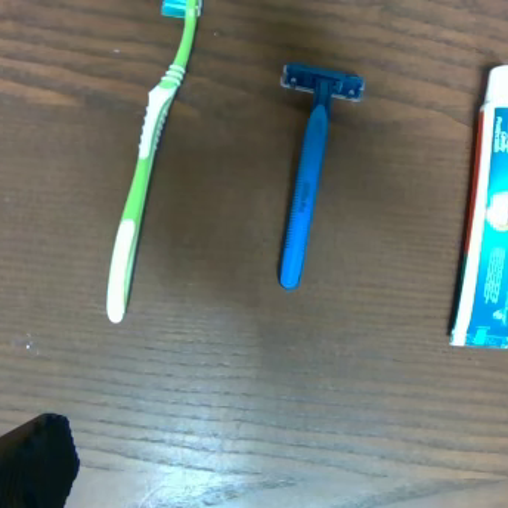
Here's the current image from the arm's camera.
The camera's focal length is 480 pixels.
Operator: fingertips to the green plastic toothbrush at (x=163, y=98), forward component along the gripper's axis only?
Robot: About 17.8 cm.
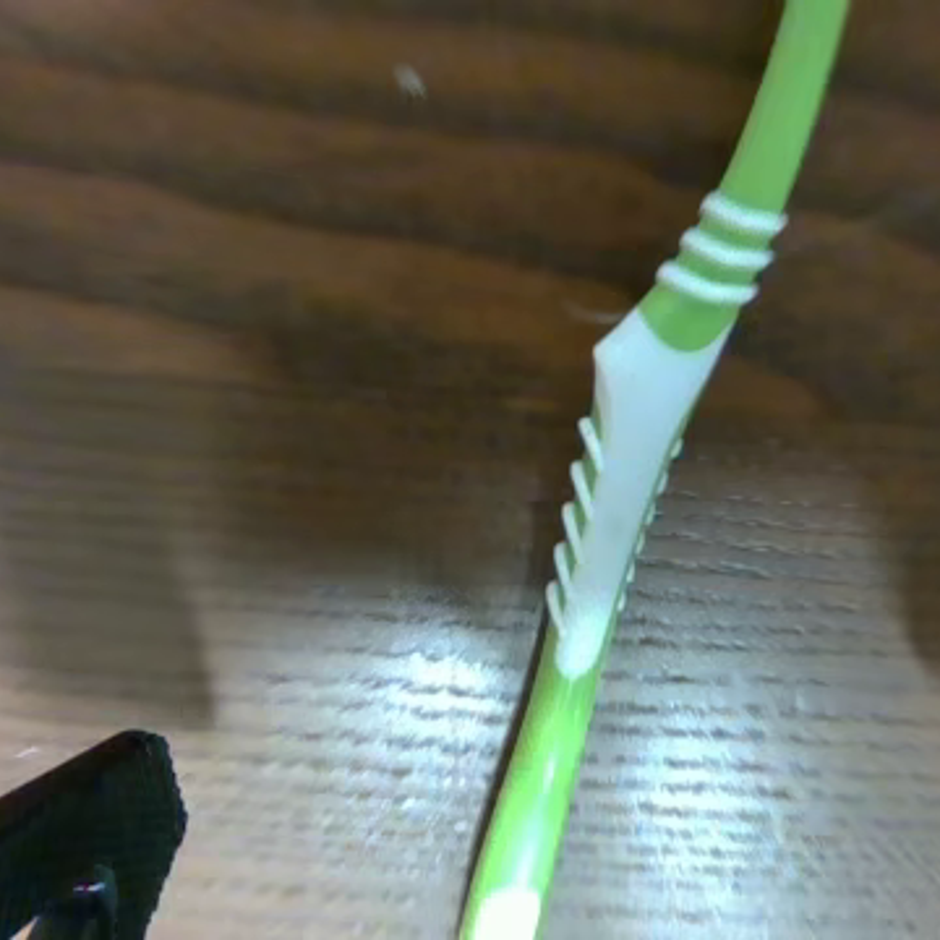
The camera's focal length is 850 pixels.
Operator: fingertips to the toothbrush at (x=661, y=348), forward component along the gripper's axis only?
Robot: About 0.7 cm.
